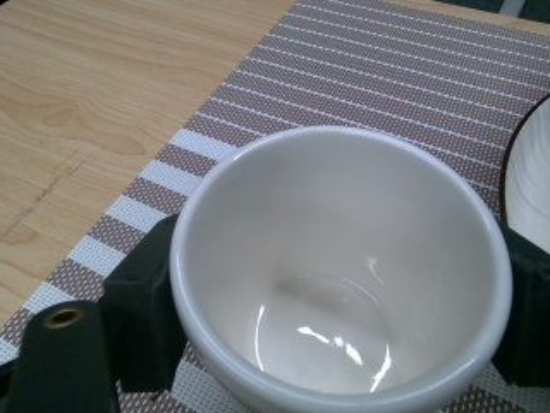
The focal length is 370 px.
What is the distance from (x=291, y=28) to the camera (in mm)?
234

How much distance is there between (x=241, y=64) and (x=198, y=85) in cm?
2.8

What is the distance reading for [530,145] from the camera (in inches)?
5.34

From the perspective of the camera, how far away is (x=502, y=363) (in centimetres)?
7.2

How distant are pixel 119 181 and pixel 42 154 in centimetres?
4.8

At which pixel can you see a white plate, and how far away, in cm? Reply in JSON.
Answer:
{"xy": [549, 184], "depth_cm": 14.0}

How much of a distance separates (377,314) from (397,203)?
0.110ft

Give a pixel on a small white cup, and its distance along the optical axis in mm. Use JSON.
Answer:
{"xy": [334, 265], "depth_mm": 113}

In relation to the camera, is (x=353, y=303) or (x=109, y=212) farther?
(x=109, y=212)

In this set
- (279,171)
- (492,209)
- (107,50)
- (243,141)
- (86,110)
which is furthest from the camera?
(107,50)

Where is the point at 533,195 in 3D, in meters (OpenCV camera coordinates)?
(0.098, -0.004, 0.136)

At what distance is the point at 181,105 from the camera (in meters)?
0.200

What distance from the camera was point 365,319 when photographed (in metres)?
0.105

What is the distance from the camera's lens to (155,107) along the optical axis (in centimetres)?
20.1

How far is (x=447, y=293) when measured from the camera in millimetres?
83

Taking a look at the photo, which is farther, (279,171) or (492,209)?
(492,209)

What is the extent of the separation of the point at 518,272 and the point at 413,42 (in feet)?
0.617

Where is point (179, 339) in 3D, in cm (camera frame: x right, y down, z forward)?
(-1.9, 2.7, 7.8)

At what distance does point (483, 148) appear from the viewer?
16.9cm
